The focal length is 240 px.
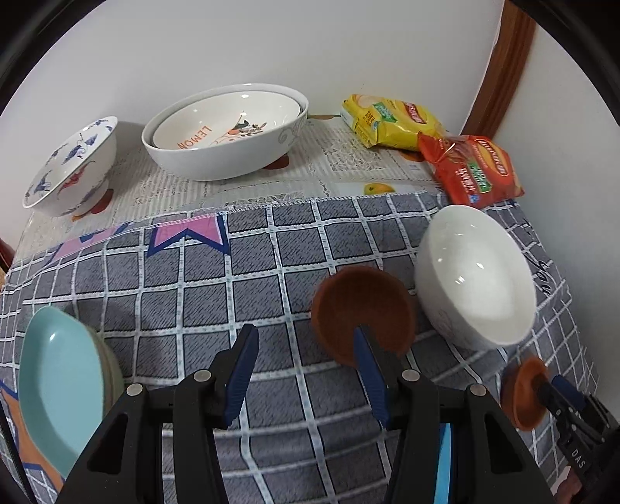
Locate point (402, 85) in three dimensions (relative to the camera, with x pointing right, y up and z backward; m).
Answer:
(0.178, 0.339, -0.315)

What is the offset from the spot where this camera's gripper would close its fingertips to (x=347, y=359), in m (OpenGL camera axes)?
(0.025, -0.019, -0.004)

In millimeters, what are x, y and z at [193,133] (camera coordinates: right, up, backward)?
(-155, 188, -263)

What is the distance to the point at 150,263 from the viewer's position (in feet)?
0.59

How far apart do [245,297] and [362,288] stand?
8.7 centimetres

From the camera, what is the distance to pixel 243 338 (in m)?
0.10

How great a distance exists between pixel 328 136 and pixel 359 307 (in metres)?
0.26

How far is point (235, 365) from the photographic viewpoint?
0.260 ft

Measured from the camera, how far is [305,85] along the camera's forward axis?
29.5 centimetres

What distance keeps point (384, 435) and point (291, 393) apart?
7.2 centimetres

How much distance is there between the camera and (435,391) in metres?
0.06

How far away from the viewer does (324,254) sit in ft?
0.65

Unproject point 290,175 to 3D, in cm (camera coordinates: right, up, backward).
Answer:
(-1.7, 10.5, -25.2)

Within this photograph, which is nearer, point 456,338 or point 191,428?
point 191,428

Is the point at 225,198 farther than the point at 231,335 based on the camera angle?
Yes

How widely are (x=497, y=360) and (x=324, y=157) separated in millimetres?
290

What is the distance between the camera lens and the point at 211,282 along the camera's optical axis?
182mm

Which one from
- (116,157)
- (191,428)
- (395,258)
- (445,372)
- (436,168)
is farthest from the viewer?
(116,157)

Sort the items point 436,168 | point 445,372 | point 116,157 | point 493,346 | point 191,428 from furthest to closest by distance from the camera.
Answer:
point 116,157 → point 436,168 → point 445,372 → point 493,346 → point 191,428

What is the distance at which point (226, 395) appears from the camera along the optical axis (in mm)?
66

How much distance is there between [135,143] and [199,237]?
0.896 feet

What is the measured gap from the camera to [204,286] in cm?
17.9

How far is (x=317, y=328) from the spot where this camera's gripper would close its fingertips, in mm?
15

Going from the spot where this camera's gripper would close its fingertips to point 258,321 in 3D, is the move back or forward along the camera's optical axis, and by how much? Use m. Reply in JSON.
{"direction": "forward", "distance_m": 0.039}

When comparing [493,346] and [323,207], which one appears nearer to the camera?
[493,346]

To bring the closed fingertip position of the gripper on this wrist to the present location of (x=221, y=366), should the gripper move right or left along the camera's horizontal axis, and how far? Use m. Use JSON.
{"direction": "left", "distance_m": 0.031}

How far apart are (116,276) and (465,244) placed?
319 mm
